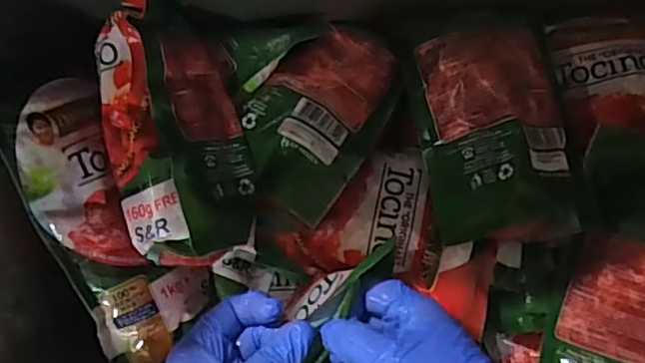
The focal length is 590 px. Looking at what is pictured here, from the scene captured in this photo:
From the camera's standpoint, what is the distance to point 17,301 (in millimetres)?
473

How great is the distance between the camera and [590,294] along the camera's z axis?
487mm

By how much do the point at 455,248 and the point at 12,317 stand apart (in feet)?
1.192

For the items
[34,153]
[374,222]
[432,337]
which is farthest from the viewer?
[374,222]

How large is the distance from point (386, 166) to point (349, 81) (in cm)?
8.1

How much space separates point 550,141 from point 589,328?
0.514 ft

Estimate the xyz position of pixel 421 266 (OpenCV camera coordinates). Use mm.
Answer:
(82, 70, 488)

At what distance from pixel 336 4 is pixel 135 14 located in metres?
0.186

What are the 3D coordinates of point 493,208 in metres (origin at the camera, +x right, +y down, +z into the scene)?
(0.135, 0.022, 0.469)

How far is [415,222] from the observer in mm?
494

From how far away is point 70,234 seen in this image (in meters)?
0.457

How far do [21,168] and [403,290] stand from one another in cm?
29.1

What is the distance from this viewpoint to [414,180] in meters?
0.513

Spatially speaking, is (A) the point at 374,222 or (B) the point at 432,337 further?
(A) the point at 374,222

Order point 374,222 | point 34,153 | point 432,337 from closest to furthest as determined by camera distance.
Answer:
point 432,337, point 34,153, point 374,222

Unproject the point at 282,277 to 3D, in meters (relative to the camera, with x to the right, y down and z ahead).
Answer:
(-0.040, 0.096, 0.590)

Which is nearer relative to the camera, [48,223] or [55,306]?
[48,223]

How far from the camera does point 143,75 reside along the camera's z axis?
44.7 centimetres

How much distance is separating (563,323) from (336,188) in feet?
0.723

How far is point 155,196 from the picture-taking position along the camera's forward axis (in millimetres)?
440

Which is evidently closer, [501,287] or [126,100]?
[126,100]

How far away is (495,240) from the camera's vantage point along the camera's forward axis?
1.663 feet

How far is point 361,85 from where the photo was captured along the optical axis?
20.49 inches
